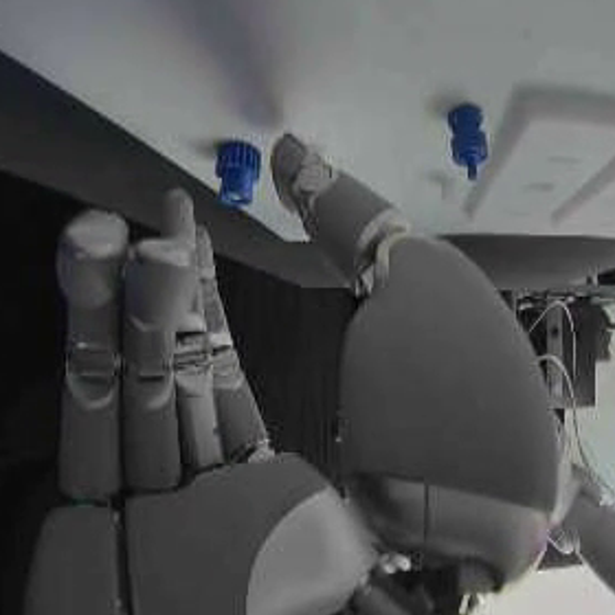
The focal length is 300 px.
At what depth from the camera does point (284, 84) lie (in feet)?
0.31

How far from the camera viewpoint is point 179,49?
0.07 meters

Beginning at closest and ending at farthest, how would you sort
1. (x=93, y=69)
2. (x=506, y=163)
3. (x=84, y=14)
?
(x=84, y=14) → (x=93, y=69) → (x=506, y=163)

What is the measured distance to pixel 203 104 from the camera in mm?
102

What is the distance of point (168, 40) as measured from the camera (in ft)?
0.23

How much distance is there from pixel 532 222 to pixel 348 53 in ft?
0.65

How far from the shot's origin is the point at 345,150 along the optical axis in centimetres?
13.5

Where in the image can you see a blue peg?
(240, 170)

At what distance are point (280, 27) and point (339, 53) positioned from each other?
20 millimetres

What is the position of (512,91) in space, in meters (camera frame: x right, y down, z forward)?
(0.075, -0.060, 0.081)

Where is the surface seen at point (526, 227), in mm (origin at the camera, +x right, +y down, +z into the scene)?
(178, -49, 202)

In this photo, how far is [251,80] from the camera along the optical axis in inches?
3.59

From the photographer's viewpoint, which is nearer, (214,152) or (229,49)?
(229,49)

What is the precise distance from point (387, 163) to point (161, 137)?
114mm

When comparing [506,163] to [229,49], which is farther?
[506,163]

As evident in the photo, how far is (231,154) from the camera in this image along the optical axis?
12.6 cm

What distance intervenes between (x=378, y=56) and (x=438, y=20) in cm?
2.1

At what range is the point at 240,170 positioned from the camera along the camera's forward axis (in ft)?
0.42
